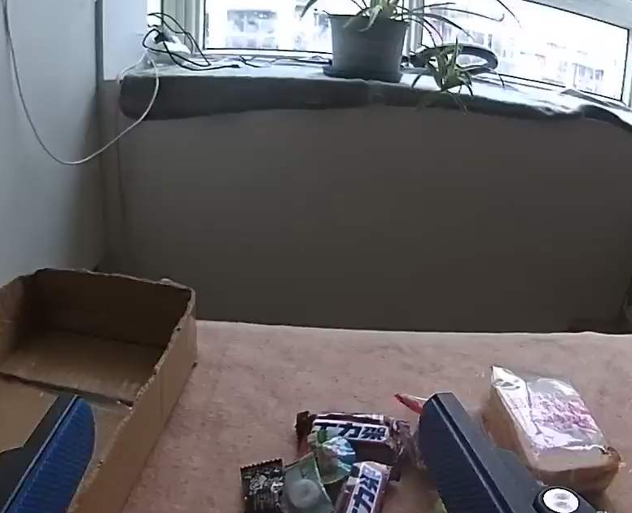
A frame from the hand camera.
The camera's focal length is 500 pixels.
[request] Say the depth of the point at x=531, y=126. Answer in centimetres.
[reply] 82.8 centimetres
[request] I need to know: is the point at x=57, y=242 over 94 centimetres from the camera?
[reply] No
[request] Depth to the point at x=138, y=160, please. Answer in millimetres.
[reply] 819 millimetres
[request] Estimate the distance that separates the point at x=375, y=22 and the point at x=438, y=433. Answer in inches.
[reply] 32.5 inches
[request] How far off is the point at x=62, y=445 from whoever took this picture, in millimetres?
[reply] 91 millimetres
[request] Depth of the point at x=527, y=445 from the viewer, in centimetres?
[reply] 29.8 centimetres
